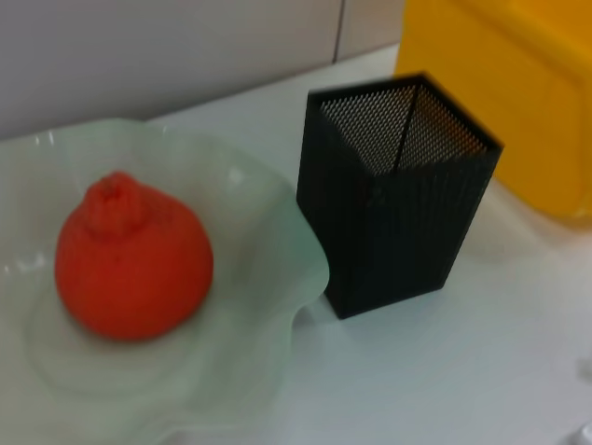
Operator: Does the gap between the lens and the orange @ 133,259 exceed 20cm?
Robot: Yes
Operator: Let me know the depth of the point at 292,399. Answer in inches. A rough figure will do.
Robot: The depth is 11in.
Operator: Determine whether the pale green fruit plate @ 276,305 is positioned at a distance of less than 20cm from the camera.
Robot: No
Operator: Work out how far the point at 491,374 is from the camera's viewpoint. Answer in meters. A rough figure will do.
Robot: About 0.31m.
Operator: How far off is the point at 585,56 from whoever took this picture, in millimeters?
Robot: That's 320mm.
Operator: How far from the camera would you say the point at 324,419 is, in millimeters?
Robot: Estimated at 285mm.
